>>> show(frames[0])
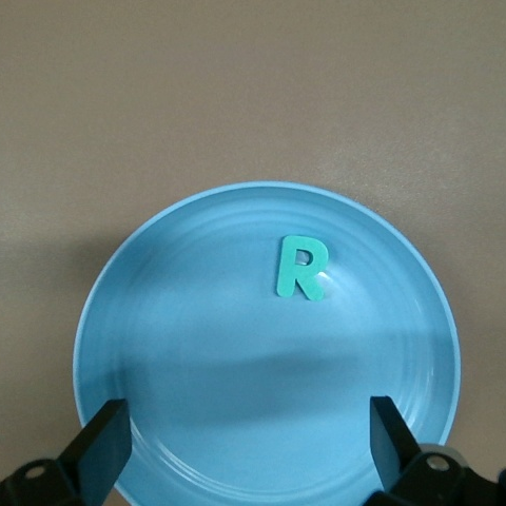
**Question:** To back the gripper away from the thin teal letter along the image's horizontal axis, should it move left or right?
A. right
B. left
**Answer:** B.

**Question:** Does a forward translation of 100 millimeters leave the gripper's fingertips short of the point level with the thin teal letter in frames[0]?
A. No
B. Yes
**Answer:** A.

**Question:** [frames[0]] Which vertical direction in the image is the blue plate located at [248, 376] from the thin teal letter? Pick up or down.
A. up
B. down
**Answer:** B.

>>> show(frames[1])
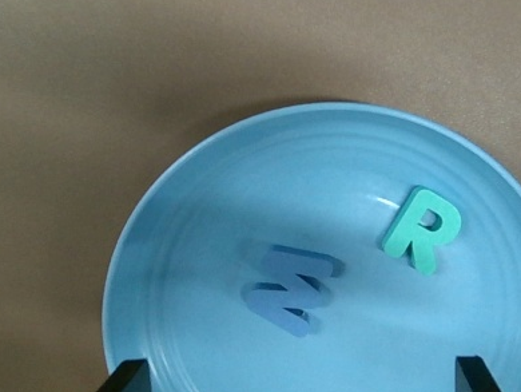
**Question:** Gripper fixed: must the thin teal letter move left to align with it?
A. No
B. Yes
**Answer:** B.

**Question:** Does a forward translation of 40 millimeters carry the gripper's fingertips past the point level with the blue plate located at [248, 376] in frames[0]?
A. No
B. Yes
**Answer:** A.

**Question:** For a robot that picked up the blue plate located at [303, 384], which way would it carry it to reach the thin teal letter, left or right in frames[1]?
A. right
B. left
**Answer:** A.

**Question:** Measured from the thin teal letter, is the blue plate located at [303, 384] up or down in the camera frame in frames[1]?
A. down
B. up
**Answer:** A.

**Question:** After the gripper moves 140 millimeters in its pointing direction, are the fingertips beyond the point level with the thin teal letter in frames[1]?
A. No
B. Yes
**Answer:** B.

